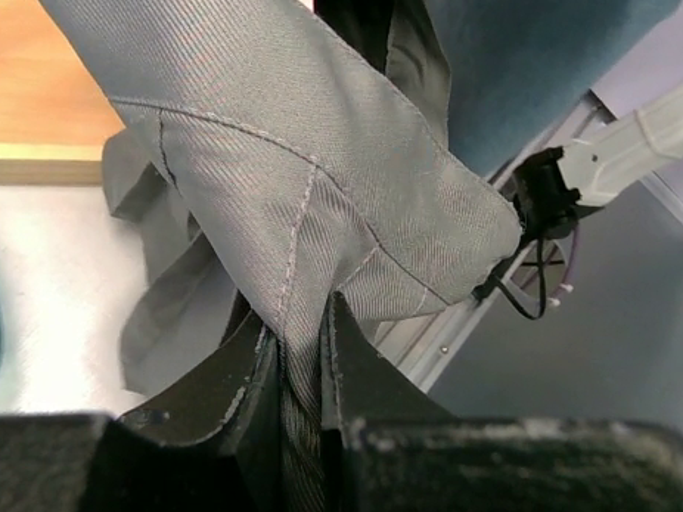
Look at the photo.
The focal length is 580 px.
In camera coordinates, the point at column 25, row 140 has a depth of 0.544 metres.
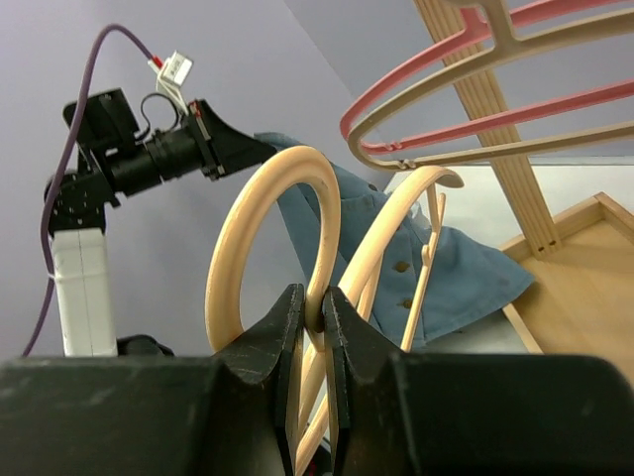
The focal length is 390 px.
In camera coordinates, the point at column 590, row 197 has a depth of 0.654 metres.
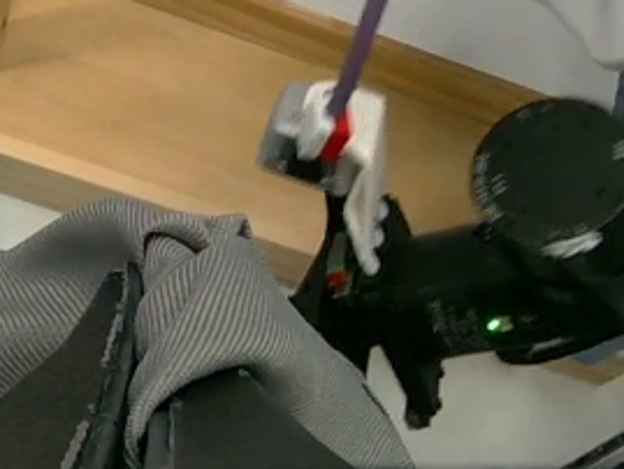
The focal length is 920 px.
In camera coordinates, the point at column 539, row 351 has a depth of 0.408 metres.
